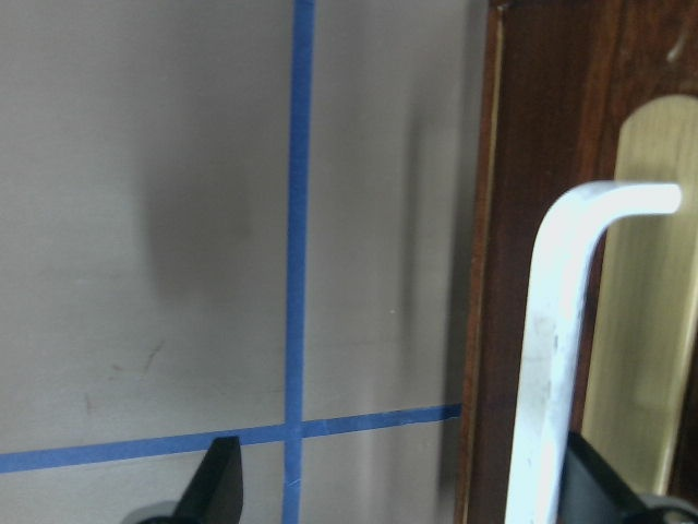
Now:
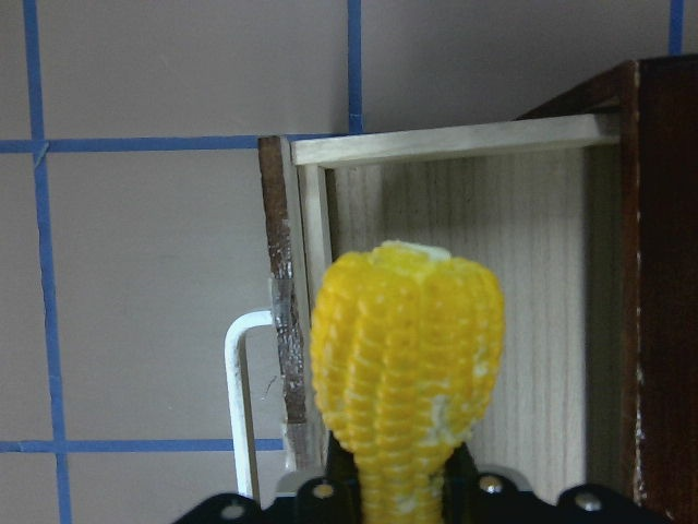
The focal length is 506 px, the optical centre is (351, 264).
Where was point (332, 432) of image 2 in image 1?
moved
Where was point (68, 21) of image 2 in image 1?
out of view
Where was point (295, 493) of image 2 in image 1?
on the gripper
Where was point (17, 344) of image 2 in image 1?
out of view
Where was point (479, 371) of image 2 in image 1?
moved
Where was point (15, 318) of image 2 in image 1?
out of view
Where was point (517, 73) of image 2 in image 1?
out of view
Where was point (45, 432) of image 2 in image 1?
out of view
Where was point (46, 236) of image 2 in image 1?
out of view
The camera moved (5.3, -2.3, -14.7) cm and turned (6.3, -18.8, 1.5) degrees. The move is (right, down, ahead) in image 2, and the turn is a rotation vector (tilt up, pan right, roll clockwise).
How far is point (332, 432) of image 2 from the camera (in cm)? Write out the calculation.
In image 1: it moved, so can't triangulate
Depth ≈ 13.6 cm
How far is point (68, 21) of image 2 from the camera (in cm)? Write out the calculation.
In image 1: out of view, so can't triangulate
Depth ≈ 37.9 cm
